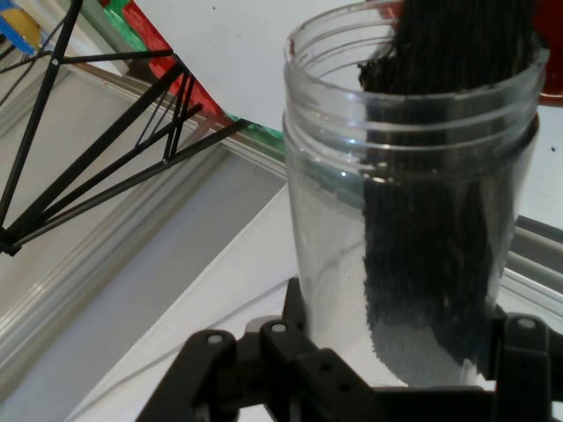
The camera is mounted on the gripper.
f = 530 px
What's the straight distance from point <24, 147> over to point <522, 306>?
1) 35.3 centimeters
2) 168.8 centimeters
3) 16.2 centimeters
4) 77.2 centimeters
4
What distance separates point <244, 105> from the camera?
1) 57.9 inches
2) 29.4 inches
2
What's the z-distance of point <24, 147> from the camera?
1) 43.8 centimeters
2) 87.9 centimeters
2
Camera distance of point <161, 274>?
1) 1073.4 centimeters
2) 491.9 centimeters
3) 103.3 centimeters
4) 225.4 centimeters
3
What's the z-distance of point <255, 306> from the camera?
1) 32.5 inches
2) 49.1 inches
1
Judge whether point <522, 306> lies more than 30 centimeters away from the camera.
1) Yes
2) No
1
